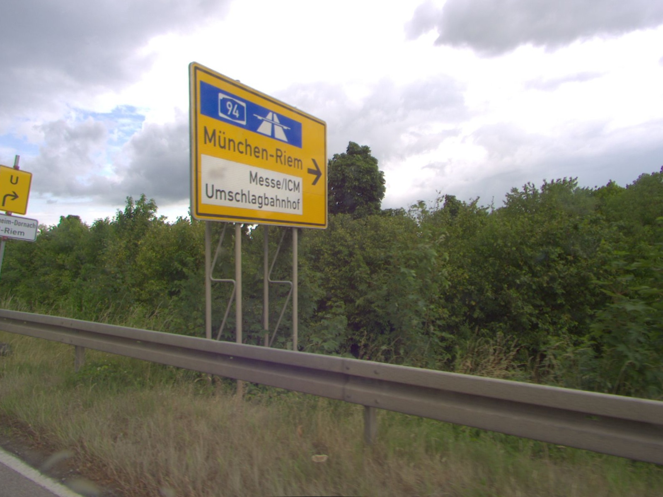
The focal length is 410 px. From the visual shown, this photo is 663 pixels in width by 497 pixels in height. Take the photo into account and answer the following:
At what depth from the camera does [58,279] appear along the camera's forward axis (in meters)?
24.1

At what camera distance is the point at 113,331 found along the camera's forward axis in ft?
23.5

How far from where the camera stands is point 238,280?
5.39m

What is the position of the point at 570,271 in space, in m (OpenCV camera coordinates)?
(6.30, 0.59, 10.98)

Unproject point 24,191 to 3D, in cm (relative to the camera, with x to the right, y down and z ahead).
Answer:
(-452, -82, 583)

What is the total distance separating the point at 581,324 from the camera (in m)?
11.1

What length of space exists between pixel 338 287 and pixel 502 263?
529 cm

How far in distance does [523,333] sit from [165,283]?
50.3ft

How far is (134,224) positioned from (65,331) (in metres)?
18.8

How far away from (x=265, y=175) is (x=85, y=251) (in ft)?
75.4

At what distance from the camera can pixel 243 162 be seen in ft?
14.7

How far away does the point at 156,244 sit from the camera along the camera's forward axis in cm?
1872

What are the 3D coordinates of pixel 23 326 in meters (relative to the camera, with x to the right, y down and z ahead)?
(-4.30, 1.04, 5.49)

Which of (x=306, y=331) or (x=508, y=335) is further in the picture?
(x=306, y=331)

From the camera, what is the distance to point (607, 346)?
427 inches

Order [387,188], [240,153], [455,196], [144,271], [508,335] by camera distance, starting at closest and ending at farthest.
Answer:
[240,153], [508,335], [144,271], [387,188], [455,196]

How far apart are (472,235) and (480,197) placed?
145 cm

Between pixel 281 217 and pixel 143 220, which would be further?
pixel 143 220

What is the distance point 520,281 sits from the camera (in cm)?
1098

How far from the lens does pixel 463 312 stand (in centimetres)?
1217

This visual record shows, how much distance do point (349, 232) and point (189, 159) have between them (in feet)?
38.9

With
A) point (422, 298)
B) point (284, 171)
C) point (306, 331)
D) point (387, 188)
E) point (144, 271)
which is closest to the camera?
point (422, 298)

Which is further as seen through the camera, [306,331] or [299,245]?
[299,245]
